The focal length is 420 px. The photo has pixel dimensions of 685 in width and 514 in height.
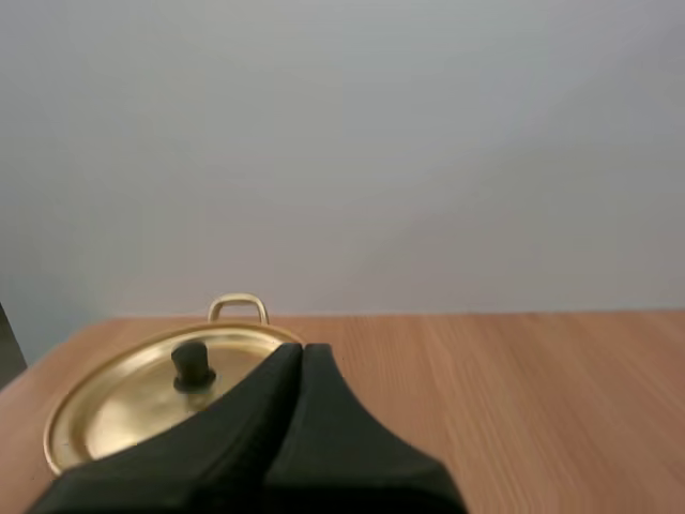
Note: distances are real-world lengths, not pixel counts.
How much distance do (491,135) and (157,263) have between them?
1.340ft

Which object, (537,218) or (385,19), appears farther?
(537,218)

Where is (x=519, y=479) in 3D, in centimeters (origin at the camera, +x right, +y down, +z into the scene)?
(11.8, 15.6, 28.8)

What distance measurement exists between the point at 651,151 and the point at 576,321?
0.20 metres

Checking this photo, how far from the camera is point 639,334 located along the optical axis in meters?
0.45

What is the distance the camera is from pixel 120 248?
0.49m

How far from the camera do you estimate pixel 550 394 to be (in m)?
0.37

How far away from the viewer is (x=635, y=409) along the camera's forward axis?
0.35 m

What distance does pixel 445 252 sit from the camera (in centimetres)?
48.6

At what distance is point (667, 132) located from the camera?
43.0 cm

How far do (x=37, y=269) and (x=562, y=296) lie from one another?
2.102ft

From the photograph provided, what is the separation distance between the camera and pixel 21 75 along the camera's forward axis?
16.37 inches

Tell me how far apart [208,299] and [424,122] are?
0.33 metres

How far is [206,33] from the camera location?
1.312 ft

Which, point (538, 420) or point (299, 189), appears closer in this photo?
point (538, 420)

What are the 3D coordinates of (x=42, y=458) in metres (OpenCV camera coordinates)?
(-0.238, 0.157, 0.319)

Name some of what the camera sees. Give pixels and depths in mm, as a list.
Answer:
- lidded round brass pot (119, 405): 283 mm

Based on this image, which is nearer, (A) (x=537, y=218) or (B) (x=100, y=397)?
(B) (x=100, y=397)
